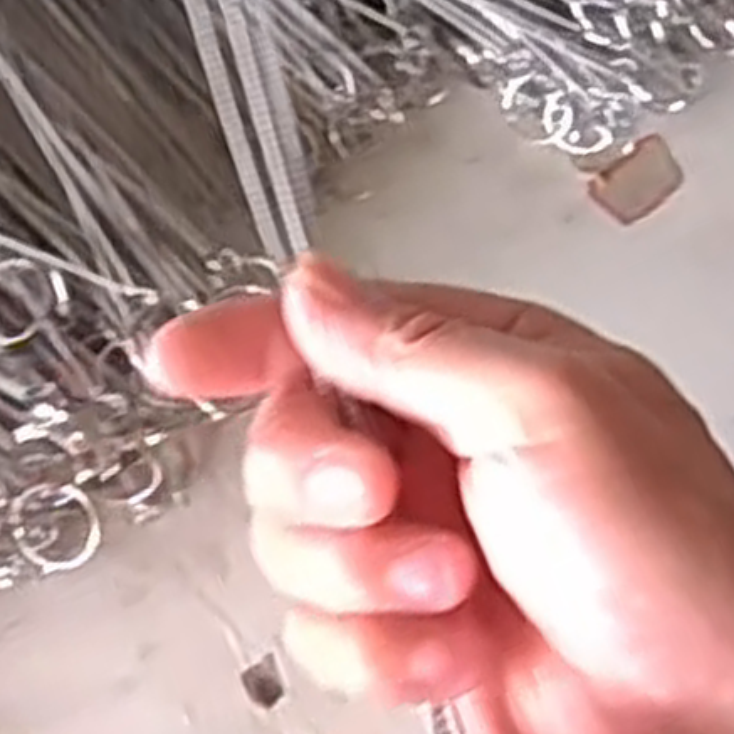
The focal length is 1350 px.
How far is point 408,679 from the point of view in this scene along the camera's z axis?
26.0 centimetres

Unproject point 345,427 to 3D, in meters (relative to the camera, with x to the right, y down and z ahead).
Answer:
(-0.004, 0.012, 0.275)

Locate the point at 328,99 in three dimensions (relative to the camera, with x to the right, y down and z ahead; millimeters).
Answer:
(-13, -91, 456)

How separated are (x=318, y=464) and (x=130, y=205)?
185mm

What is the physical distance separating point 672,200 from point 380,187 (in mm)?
102

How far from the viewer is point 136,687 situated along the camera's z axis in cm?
40.5

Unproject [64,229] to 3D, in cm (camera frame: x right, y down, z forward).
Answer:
(-9.3, -4.3, 43.0)

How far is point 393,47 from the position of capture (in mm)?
465

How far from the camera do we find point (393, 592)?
26.1cm

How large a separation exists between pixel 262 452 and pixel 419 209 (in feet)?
0.694

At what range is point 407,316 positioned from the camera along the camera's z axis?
0.890ft

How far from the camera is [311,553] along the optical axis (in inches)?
10.65

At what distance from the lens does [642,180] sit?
0.459 meters

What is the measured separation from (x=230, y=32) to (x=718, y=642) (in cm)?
17.0

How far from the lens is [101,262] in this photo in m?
0.412

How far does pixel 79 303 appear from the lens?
0.410m
